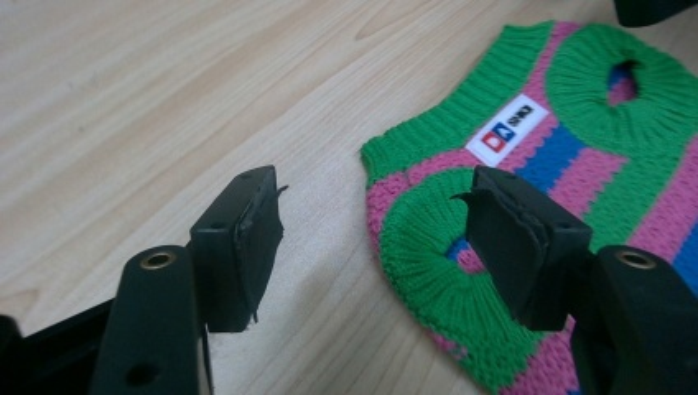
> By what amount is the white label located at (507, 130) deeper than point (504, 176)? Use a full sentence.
Relative to point (504, 176), the white label located at (507, 130) is further back by 5.6 cm.
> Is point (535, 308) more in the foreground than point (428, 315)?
yes
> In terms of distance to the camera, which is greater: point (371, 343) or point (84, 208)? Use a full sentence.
Looking at point (371, 343) and point (84, 208), the one further back is point (84, 208).
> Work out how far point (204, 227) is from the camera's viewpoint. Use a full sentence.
The depth of point (204, 227) is 7.4 cm.
